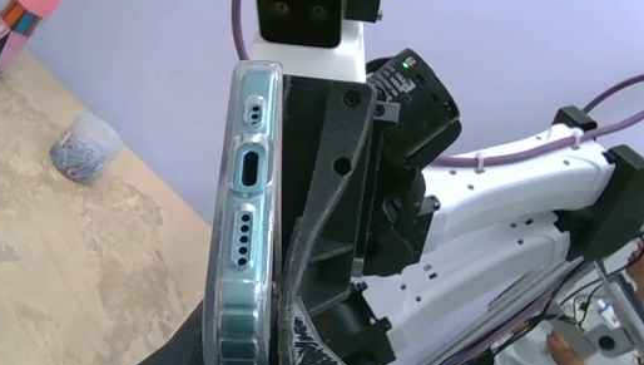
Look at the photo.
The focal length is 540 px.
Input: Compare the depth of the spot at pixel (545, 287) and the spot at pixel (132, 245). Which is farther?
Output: spot at pixel (545, 287)
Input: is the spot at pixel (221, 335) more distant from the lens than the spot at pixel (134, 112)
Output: no
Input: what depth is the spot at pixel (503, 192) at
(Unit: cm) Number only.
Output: 43.2
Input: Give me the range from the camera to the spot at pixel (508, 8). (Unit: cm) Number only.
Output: 72.2
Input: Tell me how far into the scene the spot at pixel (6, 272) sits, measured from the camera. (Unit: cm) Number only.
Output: 39.4
